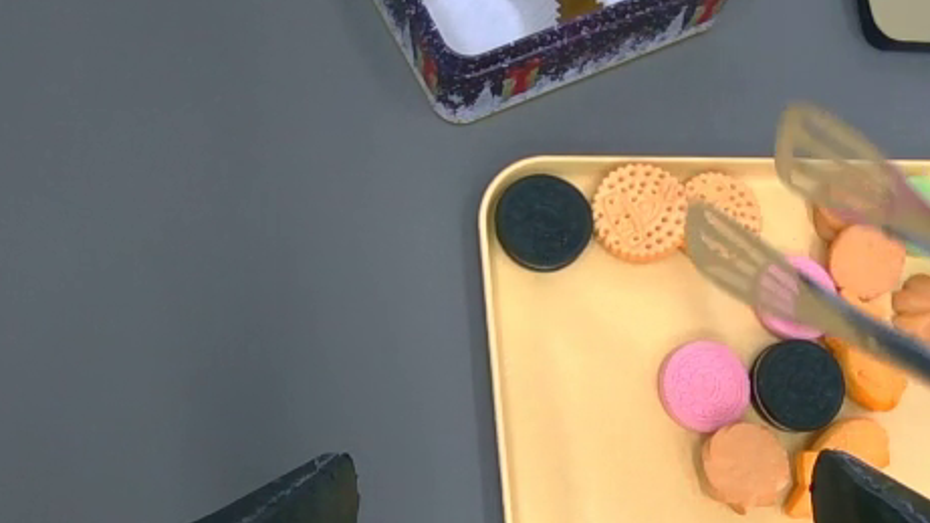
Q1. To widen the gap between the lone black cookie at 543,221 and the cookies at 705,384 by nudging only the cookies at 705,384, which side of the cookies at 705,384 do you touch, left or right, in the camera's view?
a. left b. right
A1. a.

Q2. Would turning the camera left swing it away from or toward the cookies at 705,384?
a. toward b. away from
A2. b.

